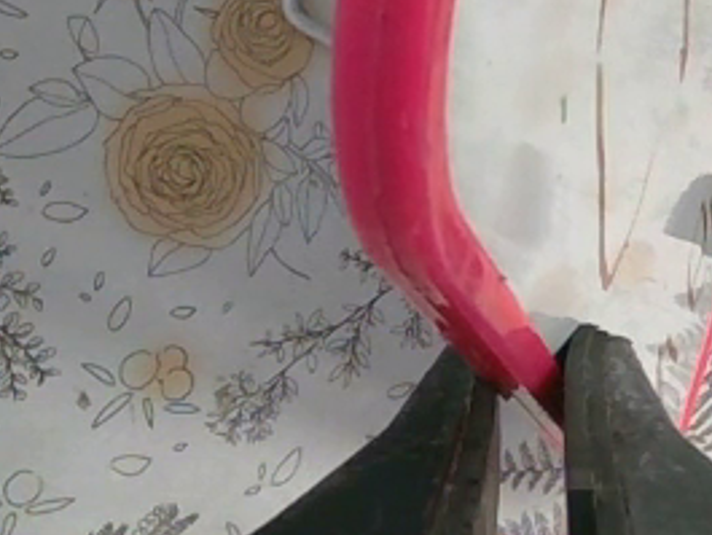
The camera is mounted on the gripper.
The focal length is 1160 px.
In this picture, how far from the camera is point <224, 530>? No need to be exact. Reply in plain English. 30 centimeters from the camera.
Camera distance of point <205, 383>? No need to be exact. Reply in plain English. I'd estimate 30 centimeters.
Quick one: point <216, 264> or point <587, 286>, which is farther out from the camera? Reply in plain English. My answer is point <216, 264>.
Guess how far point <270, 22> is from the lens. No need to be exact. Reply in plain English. I'd estimate 31 centimeters.
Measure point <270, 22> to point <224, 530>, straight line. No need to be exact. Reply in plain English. Estimated: 13 centimeters.
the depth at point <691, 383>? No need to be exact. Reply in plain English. It's roughly 34 centimeters from the lens.
